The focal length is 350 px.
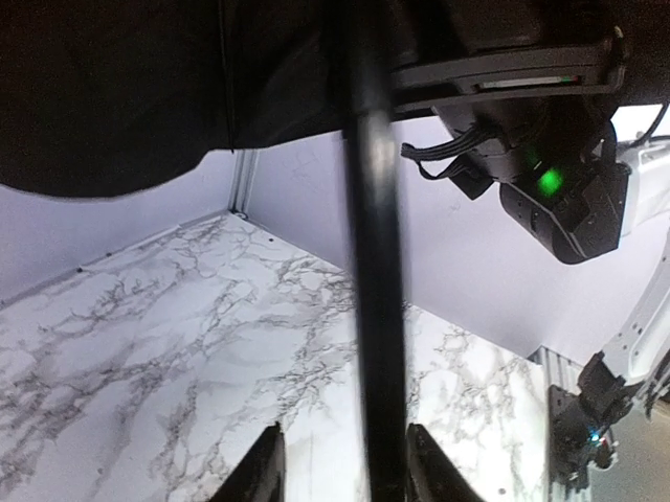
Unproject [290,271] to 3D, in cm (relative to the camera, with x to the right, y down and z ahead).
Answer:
(-8.8, 2.3, 61.0)

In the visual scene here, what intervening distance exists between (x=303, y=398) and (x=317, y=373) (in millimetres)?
46

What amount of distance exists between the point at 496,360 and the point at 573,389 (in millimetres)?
177

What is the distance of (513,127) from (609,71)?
2.22 inches

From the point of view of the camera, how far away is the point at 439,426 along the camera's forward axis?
0.393 metres

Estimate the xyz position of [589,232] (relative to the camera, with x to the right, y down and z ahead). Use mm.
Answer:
(135, -14, 159)

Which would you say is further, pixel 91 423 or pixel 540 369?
pixel 540 369

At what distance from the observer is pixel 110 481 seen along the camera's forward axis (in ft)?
0.744

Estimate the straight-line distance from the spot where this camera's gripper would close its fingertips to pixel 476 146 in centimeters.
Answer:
13.2

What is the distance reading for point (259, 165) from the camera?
74.8cm

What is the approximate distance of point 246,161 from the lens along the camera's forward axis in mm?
741

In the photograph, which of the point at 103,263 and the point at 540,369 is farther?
the point at 540,369

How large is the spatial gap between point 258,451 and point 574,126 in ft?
0.701

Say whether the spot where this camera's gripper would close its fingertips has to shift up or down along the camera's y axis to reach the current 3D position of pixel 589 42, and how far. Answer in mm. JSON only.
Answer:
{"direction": "up", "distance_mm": 105}

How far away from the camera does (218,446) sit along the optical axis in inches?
11.88

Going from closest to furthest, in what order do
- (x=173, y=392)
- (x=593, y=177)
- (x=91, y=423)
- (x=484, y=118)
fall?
1. (x=484, y=118)
2. (x=593, y=177)
3. (x=91, y=423)
4. (x=173, y=392)

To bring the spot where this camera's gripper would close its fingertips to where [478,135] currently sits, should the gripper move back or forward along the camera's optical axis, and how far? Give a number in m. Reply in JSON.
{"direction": "forward", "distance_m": 0.036}

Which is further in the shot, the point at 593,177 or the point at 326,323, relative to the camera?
the point at 326,323

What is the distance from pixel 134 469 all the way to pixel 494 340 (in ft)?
2.111

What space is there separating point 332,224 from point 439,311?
277 mm

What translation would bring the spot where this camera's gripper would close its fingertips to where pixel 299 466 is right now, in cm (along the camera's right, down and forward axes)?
(-4.2, 15.4, 21.4)

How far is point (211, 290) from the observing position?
1.657ft

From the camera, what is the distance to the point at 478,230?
598 millimetres

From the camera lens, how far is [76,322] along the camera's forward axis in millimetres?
363

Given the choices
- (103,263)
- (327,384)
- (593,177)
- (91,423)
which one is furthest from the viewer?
(103,263)

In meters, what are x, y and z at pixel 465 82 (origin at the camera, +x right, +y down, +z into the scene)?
(0.035, -0.050, 0.088)

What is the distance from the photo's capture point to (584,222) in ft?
0.514
